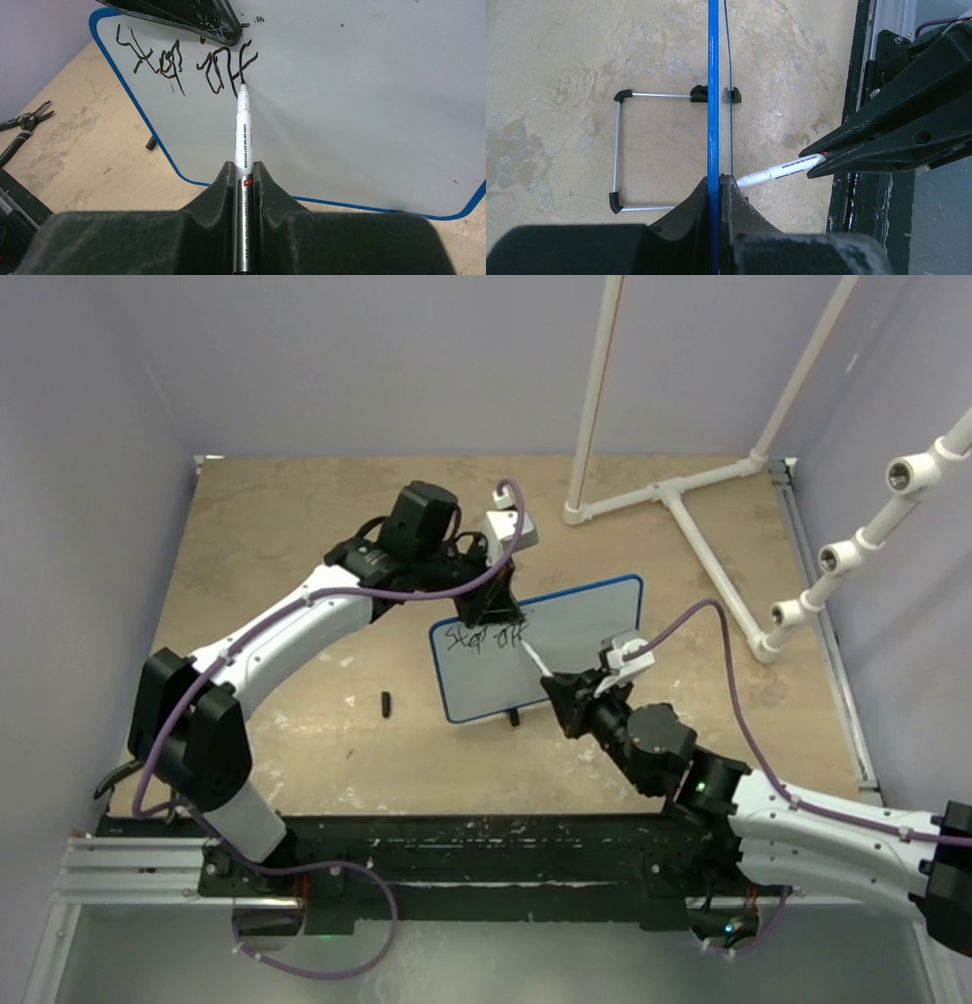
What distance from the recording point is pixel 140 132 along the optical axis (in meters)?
0.41

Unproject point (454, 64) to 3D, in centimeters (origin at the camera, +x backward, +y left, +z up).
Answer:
(-13.9, -11.7, 4.3)

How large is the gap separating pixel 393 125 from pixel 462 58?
5.6 centimetres

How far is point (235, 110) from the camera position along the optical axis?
0.21 m

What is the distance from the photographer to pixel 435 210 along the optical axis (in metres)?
0.23

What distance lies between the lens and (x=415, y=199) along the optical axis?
222 millimetres

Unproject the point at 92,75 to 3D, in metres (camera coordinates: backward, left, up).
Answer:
(-0.543, 0.341, 0.145)

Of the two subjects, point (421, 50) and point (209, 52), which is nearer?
point (421, 50)

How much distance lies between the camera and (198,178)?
0.964 ft

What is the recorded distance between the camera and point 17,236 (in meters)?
0.36

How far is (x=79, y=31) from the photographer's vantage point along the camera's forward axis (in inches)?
24.39

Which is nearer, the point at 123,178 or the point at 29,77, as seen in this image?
the point at 123,178

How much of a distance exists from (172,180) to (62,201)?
0.19m

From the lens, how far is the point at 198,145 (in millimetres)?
252

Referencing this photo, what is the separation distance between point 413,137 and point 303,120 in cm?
8.0

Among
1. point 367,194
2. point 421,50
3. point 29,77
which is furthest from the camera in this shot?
point 29,77

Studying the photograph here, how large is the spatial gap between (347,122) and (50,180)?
1.562 ft

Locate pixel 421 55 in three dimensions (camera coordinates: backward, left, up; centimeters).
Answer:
(-14.0, -9.9, 4.9)

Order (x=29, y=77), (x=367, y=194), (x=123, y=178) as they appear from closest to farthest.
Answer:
1. (x=367, y=194)
2. (x=123, y=178)
3. (x=29, y=77)

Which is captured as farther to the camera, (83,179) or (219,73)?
(83,179)

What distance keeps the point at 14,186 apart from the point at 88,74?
0.26 metres

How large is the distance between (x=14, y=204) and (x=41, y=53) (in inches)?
14.17

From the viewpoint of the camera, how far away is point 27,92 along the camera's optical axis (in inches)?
22.36
